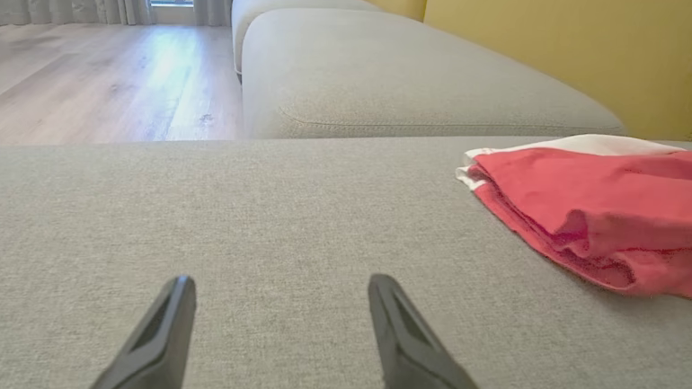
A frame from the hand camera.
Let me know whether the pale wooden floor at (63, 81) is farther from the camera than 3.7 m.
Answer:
Nope
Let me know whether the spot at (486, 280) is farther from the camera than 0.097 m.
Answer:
Yep
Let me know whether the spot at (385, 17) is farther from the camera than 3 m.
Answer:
Nope
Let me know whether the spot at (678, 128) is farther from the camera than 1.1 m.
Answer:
Nope
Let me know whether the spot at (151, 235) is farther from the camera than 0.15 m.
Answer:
Yep
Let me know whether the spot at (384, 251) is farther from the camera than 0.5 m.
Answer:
Nope
